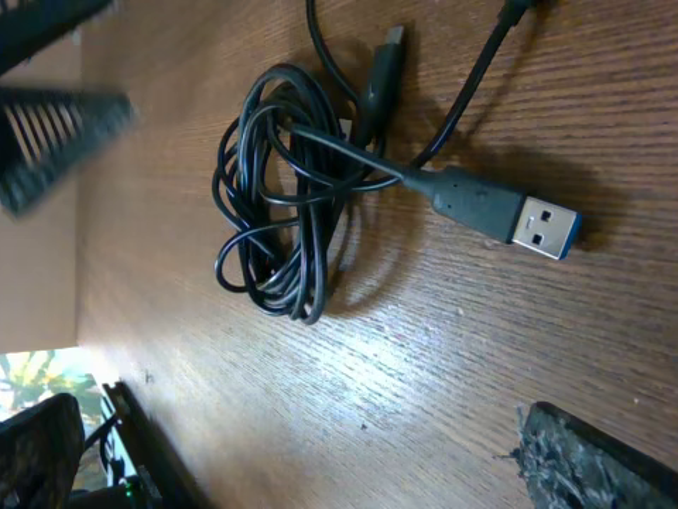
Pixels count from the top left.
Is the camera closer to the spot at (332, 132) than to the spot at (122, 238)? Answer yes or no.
yes

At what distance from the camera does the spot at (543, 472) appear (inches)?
3.6 inches

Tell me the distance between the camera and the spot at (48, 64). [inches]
27.3 inches

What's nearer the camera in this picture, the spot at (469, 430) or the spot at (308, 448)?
the spot at (469, 430)

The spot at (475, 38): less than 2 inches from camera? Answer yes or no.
no

